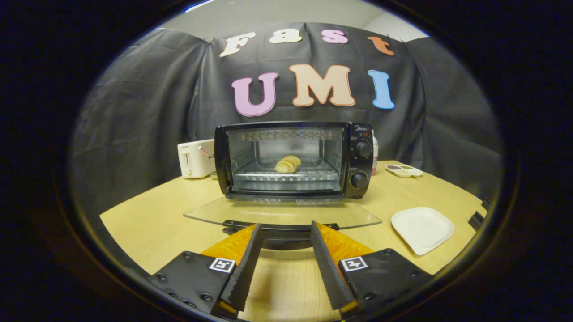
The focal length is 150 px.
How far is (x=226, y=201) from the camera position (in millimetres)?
339

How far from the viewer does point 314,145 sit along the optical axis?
0.487 metres

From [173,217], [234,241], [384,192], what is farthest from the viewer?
[384,192]

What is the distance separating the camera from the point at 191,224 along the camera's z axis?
22.5 cm

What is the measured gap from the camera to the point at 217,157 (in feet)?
0.937

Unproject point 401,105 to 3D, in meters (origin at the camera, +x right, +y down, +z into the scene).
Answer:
(0.696, -0.443, 0.639)

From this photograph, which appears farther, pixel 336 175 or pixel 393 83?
pixel 393 83

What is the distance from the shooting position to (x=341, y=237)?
0.344ft

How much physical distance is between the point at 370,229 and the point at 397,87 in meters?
0.970

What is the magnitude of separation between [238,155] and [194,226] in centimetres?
21.6

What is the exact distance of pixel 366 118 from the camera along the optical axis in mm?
702

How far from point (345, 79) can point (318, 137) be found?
0.629 m

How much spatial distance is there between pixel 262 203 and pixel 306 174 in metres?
0.130

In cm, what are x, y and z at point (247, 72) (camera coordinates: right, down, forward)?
(-25.7, -64.6, 67.4)

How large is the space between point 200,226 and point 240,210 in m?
0.098

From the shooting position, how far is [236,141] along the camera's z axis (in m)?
0.334

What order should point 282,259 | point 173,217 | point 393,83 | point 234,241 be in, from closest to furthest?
point 234,241 → point 282,259 → point 173,217 → point 393,83

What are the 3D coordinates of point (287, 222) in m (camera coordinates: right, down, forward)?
(-0.005, 0.119, 0.257)

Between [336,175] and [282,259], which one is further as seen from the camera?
[336,175]

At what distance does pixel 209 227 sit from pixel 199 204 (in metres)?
0.120

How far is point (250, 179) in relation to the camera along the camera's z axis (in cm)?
35.3

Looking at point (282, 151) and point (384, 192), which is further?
point (282, 151)

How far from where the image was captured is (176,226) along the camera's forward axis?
0.675 feet
